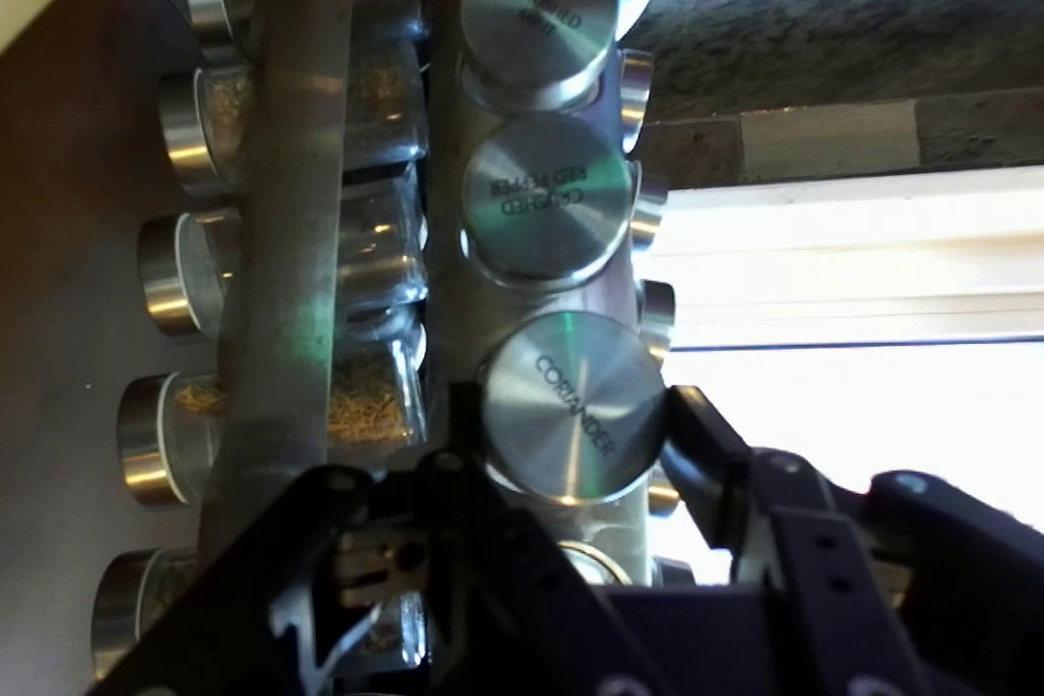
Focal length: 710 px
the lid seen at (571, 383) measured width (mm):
39
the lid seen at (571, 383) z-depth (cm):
15.5
